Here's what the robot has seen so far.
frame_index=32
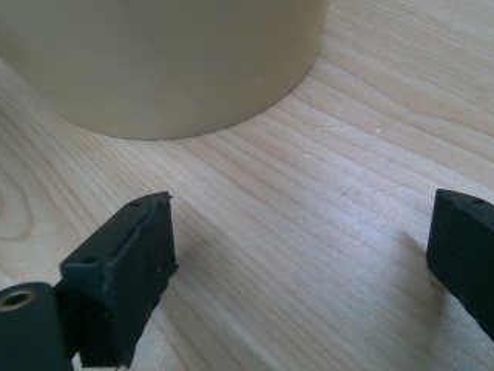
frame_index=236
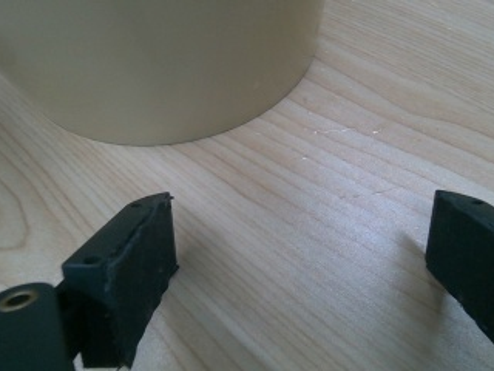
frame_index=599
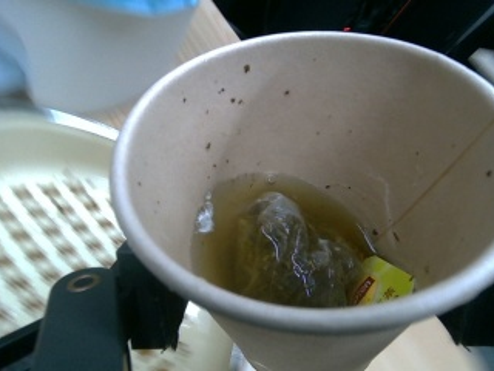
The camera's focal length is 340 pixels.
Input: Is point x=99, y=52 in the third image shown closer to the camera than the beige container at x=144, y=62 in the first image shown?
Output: no
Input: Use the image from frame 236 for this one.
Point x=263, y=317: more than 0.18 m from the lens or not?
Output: no
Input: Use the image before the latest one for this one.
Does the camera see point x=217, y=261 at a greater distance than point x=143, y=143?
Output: no
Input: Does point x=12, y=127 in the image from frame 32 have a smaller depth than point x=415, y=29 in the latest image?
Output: yes
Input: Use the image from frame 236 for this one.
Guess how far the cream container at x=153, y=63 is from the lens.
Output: 0.092 m
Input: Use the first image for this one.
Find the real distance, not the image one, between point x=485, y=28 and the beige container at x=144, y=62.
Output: 0.154 m
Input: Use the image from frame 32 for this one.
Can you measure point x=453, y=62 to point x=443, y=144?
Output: 0.046 m
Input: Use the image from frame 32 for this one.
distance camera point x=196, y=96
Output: 0.109 m
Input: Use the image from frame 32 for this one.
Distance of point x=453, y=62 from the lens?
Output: 0.138 m
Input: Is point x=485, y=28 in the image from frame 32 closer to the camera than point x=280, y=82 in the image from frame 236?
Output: no
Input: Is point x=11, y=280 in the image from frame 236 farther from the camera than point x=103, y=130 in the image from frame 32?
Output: no
